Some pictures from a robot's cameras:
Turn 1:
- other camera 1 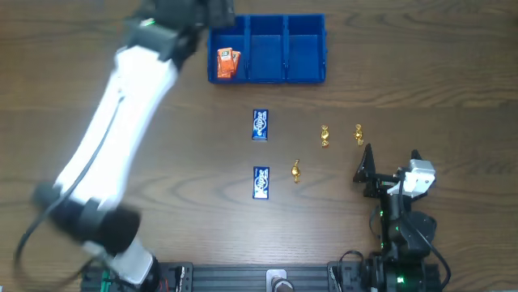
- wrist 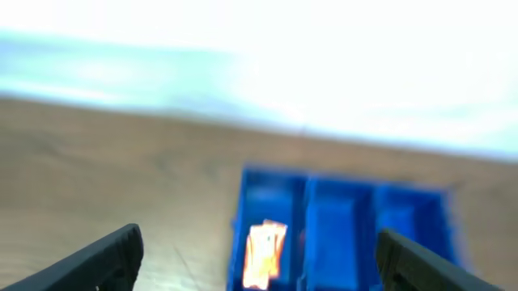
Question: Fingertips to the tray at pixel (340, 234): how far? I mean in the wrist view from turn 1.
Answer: 36.0 cm

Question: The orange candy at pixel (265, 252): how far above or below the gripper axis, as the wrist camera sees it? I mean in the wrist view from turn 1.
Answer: Down 20.7 cm

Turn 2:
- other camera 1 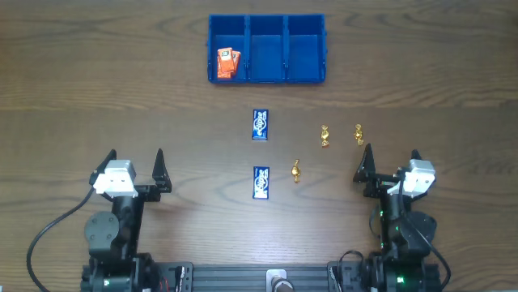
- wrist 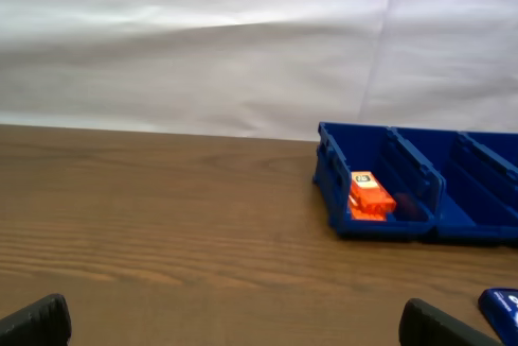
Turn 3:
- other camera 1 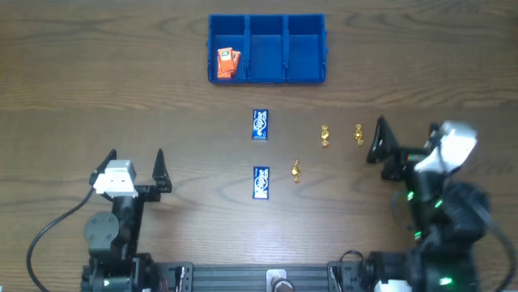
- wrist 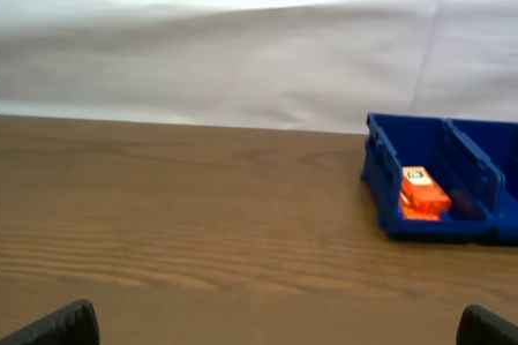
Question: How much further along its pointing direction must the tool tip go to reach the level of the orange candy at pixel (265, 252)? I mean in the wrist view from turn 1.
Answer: 17.7 cm

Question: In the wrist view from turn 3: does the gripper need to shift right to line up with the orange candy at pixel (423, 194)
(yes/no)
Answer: Yes

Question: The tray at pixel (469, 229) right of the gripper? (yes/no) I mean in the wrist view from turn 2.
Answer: Yes

